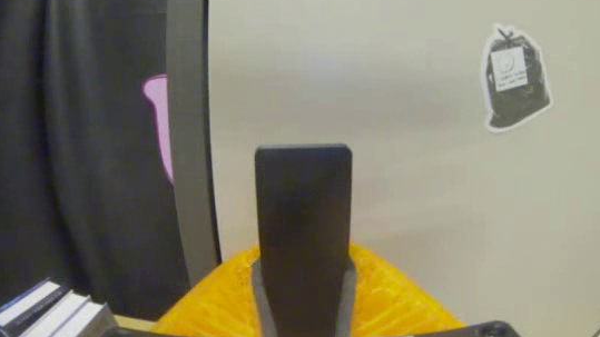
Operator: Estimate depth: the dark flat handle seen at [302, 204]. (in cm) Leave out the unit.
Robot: 10.4
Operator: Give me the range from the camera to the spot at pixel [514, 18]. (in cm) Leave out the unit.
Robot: 11.6
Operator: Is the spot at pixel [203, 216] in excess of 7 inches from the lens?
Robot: No.
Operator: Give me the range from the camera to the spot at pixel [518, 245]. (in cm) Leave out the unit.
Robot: 15.1
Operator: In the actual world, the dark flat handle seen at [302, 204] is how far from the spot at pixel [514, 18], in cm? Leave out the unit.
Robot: 11.6
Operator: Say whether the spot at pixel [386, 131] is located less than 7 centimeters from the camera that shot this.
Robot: No.
